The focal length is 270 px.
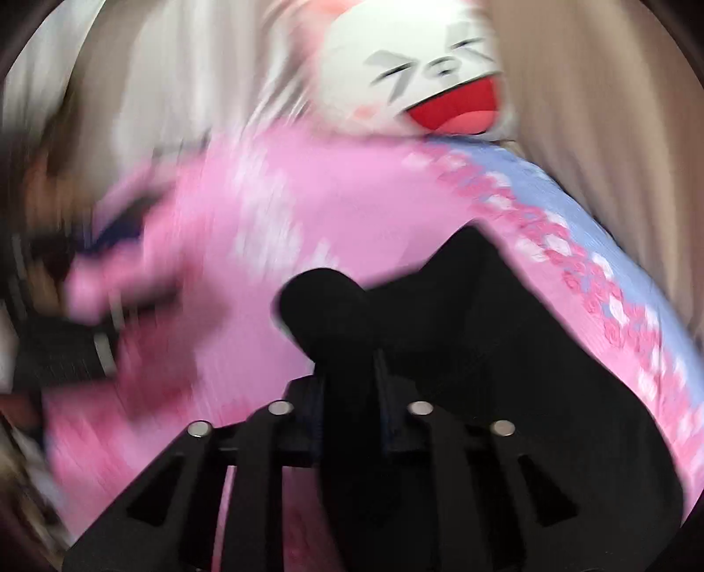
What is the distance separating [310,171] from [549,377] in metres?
0.293

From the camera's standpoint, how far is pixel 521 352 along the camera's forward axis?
13.4 centimetres

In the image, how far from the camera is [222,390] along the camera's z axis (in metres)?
0.120

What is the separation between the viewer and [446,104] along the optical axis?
321 mm

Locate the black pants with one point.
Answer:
(506, 352)

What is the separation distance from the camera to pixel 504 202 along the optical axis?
0.264 meters

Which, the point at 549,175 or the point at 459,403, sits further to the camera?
the point at 549,175

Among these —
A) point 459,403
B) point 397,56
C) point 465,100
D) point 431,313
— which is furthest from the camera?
point 465,100

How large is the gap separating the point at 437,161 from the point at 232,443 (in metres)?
0.369

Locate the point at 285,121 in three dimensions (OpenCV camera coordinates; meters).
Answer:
(-0.129, -0.331, 0.463)

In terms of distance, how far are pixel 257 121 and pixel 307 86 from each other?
159 mm

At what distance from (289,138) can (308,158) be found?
0.102 meters

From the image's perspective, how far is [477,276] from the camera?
0.161 m

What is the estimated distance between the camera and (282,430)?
0.070 metres

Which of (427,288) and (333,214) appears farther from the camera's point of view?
(333,214)

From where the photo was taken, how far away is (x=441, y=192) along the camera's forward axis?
0.263 m

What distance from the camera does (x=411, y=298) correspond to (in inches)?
6.22

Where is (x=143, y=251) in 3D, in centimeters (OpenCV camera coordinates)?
(-18.4, -3.1, 19.0)
